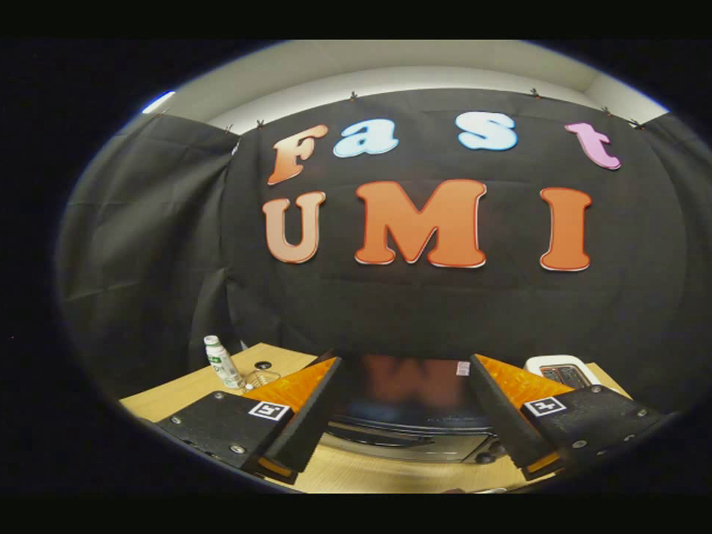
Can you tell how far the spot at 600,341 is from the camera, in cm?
42.9 cm, roughly.
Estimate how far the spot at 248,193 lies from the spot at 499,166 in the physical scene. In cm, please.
Estimated: 99.8 cm.
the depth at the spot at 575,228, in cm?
I'd estimate 46.2 cm.
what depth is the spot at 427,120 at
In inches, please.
Estimated at 24.8 in.
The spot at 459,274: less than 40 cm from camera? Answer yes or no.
No.
